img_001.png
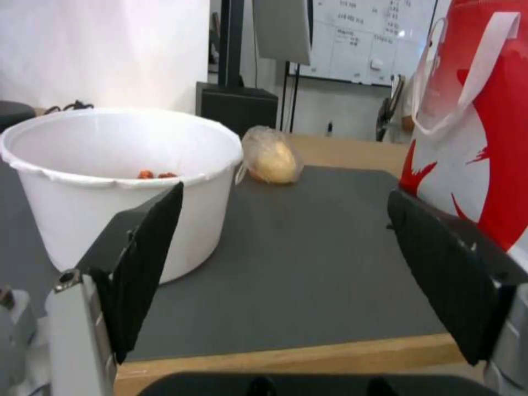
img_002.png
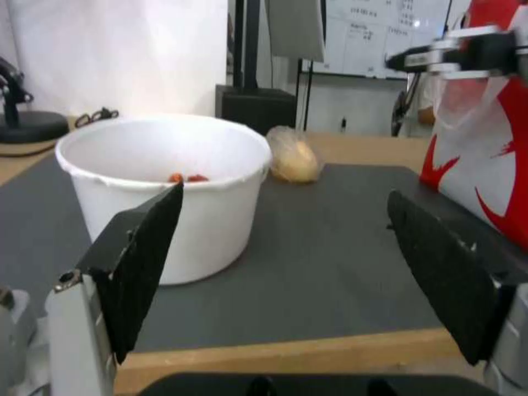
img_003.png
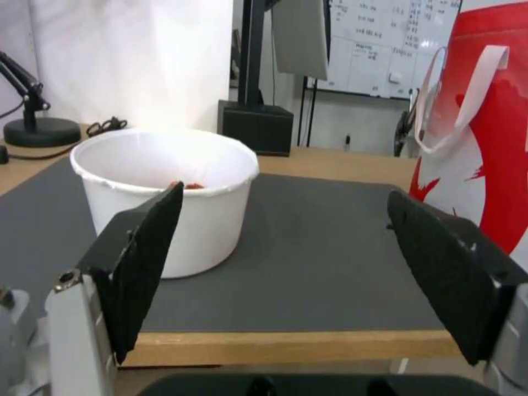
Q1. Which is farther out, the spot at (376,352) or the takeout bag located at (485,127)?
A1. takeout bag located at (485,127)

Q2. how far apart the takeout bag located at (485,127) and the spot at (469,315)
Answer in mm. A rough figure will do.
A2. 419

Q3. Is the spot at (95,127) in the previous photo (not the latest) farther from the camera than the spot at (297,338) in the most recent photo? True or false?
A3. True

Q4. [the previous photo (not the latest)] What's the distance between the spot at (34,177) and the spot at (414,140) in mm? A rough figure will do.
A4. 1039

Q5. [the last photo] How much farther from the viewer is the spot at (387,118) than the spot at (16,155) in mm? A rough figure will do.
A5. 2791

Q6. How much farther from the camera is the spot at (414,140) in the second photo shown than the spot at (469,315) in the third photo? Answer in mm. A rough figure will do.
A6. 849

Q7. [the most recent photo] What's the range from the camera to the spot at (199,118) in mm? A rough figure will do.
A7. 856

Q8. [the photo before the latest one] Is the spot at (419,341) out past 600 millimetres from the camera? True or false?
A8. False

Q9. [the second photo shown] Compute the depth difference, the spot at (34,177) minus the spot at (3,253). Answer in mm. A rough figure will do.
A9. 141

